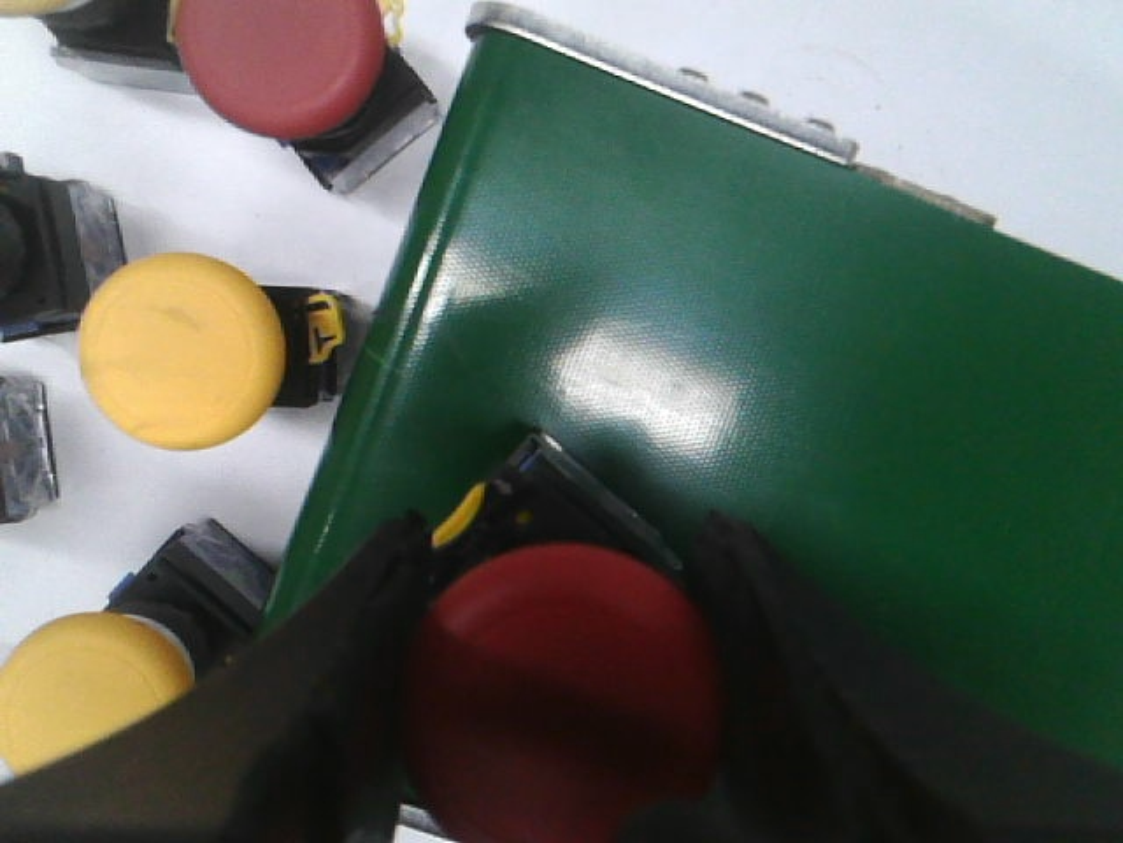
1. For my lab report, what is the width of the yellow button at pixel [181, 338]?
1.5 inches
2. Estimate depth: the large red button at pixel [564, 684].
3.9 inches
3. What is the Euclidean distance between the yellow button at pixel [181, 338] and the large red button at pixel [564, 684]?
4.2 inches
